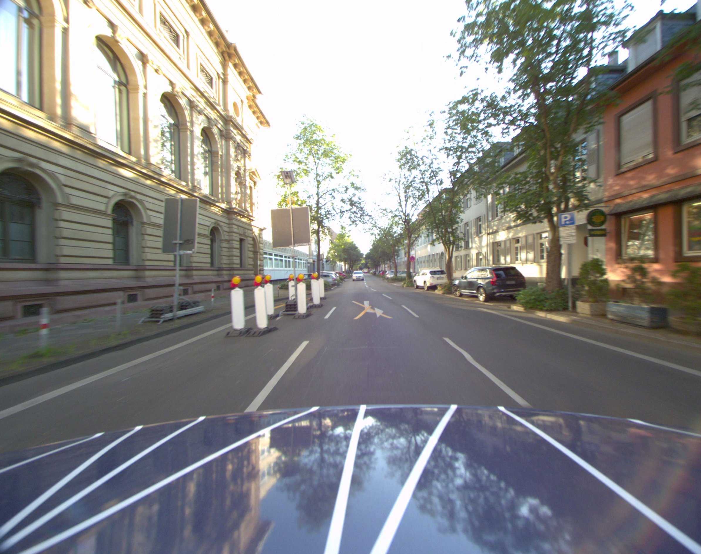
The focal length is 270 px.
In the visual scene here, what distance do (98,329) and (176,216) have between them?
4148mm

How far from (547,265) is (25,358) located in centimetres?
1433

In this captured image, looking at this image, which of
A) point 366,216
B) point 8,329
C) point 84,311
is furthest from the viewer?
point 366,216

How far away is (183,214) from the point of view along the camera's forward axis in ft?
32.0

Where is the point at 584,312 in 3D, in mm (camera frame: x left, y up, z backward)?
(-6984, -1065, -7621)

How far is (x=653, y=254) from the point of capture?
8900 mm

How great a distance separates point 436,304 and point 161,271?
41.2 feet

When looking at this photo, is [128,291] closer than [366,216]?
Yes

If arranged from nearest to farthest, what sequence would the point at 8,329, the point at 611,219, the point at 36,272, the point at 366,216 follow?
the point at 8,329, the point at 36,272, the point at 611,219, the point at 366,216

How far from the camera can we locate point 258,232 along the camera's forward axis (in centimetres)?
2530

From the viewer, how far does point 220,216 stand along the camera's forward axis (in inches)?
688

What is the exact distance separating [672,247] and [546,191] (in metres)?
4.31

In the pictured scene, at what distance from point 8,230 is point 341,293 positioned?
613 inches

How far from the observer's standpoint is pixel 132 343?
23.0 feet

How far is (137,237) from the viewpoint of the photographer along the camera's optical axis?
1152cm

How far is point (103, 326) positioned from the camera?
29.1ft

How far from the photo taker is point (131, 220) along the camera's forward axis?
11402mm

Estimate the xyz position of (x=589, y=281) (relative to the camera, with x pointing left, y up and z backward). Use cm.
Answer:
(-716, -13, -763)

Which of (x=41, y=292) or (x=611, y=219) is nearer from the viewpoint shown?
(x=41, y=292)

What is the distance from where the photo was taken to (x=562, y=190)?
8.54 m

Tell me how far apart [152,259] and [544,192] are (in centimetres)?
1580

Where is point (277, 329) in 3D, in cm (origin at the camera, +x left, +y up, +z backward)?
(217, -157, -831)

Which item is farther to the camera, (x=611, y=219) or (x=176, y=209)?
(x=611, y=219)
